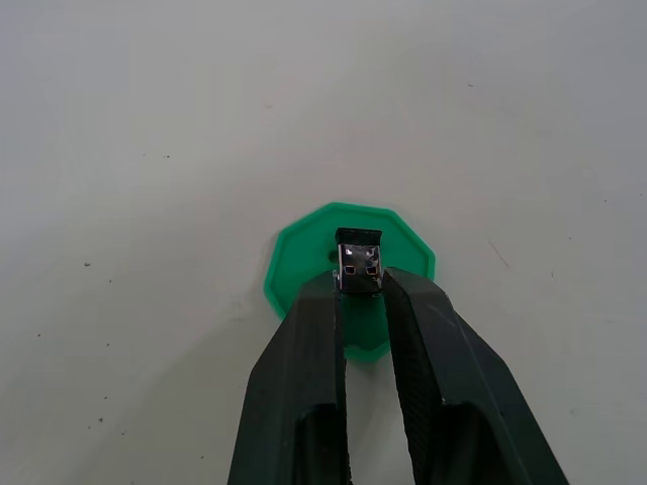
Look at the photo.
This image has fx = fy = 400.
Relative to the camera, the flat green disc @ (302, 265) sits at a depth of 11.8 cm.
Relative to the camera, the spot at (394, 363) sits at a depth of 8.4 cm.
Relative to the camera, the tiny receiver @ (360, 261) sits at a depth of 11.3 cm.
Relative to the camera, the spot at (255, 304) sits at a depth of 11.5 cm.
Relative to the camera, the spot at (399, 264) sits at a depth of 11.8 cm.
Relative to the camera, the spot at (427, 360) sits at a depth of 6.5 cm.
